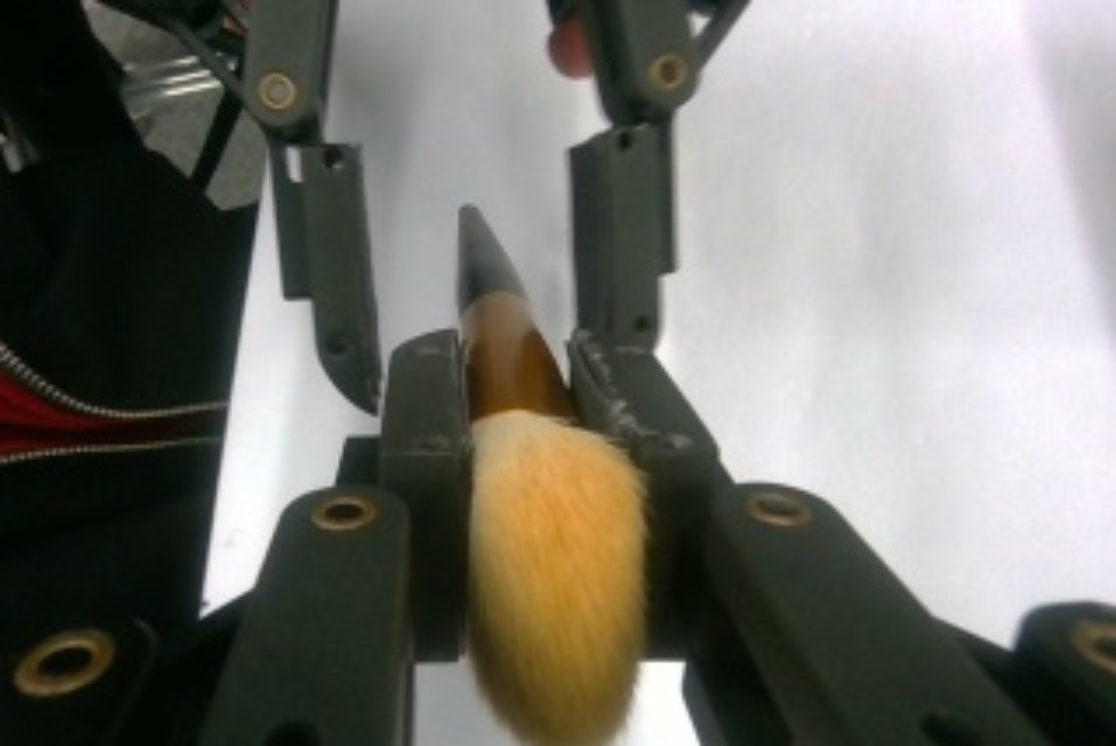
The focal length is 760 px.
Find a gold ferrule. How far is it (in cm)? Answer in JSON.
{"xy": [502, 365], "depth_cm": 10.3}
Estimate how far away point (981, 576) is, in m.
0.183
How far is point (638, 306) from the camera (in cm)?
11.8
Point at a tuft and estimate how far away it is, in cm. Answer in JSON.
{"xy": [558, 579], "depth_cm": 7.4}
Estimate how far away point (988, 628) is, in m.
0.179
